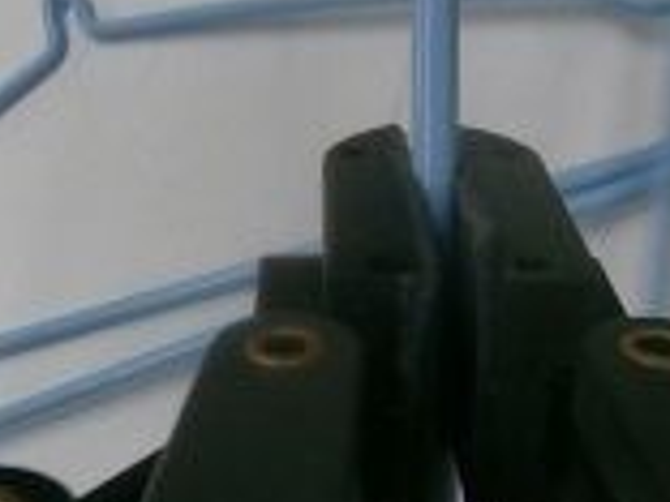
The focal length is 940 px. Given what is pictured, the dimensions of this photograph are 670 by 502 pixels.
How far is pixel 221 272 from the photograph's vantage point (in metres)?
0.208

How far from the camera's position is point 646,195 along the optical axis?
18.5 centimetres

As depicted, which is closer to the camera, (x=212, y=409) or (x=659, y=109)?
(x=212, y=409)

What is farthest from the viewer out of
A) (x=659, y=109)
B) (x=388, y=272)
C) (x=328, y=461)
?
(x=659, y=109)

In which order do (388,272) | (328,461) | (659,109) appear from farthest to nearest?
(659,109) → (388,272) → (328,461)

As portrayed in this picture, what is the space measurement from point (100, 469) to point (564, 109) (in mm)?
125

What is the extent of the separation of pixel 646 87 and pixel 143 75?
0.121 meters

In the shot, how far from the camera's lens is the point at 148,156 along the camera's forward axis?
227 millimetres

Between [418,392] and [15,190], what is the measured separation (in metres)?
0.176

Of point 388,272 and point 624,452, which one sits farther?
point 388,272

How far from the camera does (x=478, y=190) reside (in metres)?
0.103

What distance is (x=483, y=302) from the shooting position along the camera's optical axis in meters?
0.086

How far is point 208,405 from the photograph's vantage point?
0.072 m

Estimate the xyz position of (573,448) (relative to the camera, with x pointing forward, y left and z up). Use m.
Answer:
(0.081, -0.021, -0.017)

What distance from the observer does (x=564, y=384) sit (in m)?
0.083

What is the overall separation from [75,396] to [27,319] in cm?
2.5

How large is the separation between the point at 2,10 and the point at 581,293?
223 millimetres

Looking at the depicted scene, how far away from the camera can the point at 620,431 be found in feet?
0.228

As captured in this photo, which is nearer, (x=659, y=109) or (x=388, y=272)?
(x=388, y=272)

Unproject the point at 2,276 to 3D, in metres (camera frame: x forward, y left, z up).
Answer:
(0.227, 0.080, -0.006)

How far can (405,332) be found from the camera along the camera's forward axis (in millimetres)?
87

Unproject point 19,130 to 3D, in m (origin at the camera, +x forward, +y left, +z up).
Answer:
(0.244, 0.081, 0.031)

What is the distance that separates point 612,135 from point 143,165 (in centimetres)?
10.9
